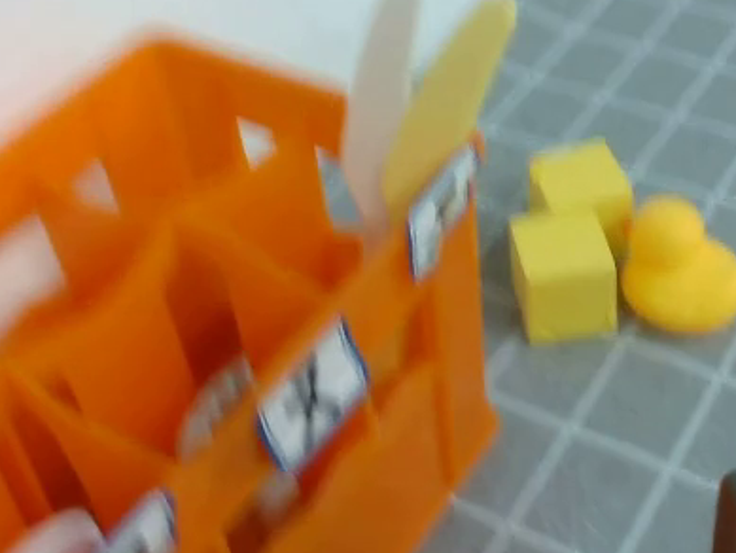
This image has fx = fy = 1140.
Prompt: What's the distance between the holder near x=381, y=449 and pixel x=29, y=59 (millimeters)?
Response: Roughly 173 mm in a straight line.

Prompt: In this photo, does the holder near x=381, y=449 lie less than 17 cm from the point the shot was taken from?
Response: No

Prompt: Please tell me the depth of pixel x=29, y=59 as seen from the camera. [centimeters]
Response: Close to 38.7 cm.

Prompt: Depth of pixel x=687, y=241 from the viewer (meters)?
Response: Close to 0.459 m.

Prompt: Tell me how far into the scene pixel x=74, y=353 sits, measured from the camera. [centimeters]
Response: Roughly 30.5 cm.

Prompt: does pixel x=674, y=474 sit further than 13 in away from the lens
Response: Yes

